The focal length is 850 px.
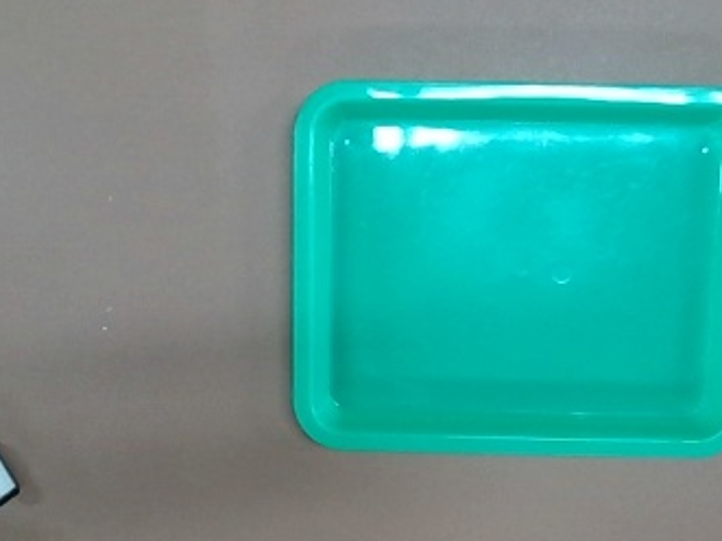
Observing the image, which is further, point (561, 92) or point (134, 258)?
point (134, 258)

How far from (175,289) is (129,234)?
52 millimetres

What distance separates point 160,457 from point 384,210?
258mm

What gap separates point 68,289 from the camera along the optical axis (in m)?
0.644

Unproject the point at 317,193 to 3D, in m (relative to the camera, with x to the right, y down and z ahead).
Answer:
(-0.031, -0.054, 0.610)

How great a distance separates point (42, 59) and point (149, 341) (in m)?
0.219

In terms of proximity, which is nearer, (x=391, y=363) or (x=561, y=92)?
(x=561, y=92)

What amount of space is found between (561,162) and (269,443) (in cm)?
30.4

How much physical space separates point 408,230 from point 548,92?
0.138 meters

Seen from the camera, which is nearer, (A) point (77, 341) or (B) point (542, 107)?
(B) point (542, 107)

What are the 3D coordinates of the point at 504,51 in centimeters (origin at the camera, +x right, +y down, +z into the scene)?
(10.3, -15.5, 61.0)

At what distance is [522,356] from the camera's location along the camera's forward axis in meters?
0.630

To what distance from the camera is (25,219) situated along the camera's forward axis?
640 millimetres

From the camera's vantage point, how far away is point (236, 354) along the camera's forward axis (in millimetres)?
641

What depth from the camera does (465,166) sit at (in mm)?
620

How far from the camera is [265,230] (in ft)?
2.071

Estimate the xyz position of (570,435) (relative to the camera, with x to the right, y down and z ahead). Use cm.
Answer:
(15.4, 12.2, 61.1)

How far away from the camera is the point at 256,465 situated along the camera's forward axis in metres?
0.649

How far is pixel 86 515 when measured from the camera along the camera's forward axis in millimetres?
661

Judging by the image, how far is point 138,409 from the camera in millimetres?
650

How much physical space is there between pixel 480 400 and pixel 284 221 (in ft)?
0.654
